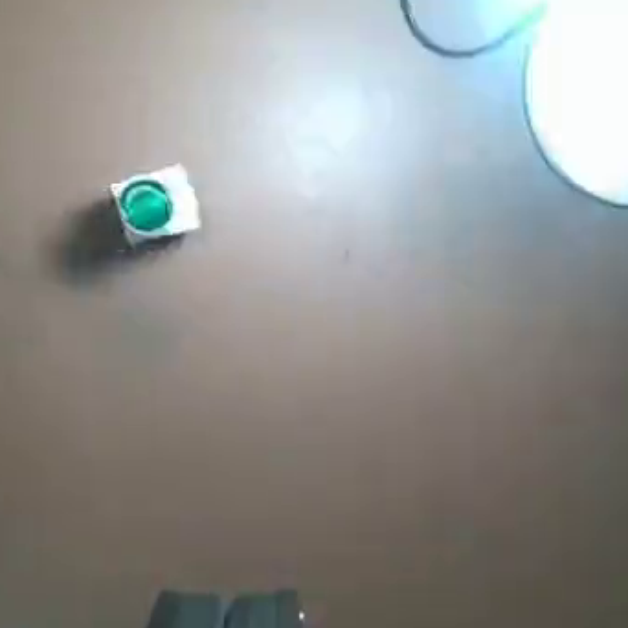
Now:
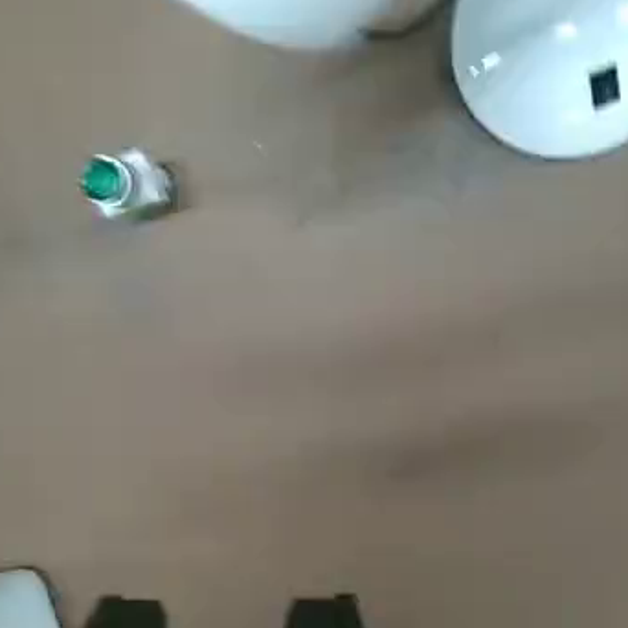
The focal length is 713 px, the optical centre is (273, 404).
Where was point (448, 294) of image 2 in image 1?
[504, 349]
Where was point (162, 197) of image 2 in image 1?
[198, 224]
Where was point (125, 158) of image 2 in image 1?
[171, 180]
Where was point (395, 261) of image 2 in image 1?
[450, 310]
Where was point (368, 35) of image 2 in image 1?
[437, 52]
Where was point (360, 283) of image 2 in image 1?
[410, 333]
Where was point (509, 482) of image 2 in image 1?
[549, 548]
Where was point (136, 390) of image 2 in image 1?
[137, 446]
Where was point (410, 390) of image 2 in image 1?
[454, 451]
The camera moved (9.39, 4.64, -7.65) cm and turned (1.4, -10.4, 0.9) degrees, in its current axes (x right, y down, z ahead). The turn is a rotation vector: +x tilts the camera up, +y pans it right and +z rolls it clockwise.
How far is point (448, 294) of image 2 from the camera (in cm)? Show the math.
Same point in image 1: (504, 349)
Lens distortion: small
With the camera's turn undone = (504, 349) rotated by (-1.4, 10.4, -0.9) degrees = (656, 358)
Disparity in x = 656 − 448 = 208 px
Pixels from centre = 656 − 273 = 383 px
Depth = (focal length × move right − pixels from centre × move ahead) ÷ disparity = (713 × 9.39 − 383 × (-7.65)) ÷ 208 = (6695.07 − (-2929.95)) ÷ 208 = 9625.02 ÷ 208 = 46.3 cm
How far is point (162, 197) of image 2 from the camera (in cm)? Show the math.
Same point in image 1: (198, 224)
Lens distortion: small
With the camera's turn undone = (198, 224) rotated by (-1.4, 10.4, -0.9) degrees = (325, 243)
Disparity in x = 325 − 162 = 163 px
Pixels from centre = 325 − 273 = 52 px
Depth = (focal length × move right − pixels from centre × move ahead) ÷ disparity = (713 × 9.39 − 52 × (-7.65)) ÷ 163 = (6695.07 − (-397.8)) ÷ 163 = 7092.87 ÷ 163 = 43.5 cm
